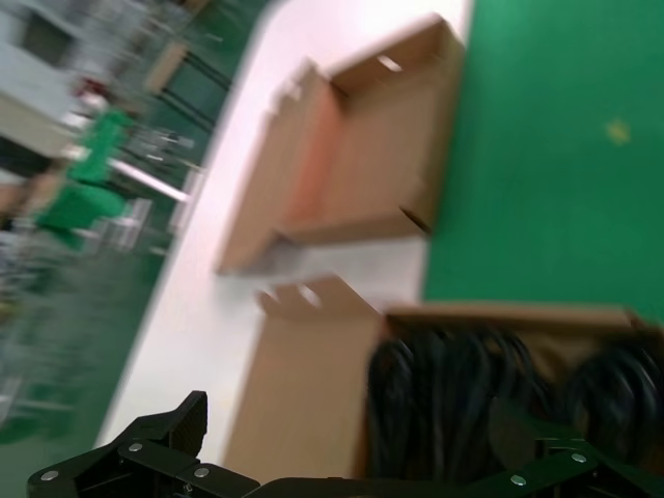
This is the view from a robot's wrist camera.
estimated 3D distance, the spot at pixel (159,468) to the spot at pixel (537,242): 294 mm
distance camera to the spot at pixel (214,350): 520 mm
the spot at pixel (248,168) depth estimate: 597 mm
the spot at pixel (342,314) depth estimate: 355 mm
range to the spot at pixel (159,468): 94 mm
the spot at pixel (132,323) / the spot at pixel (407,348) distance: 2393 mm
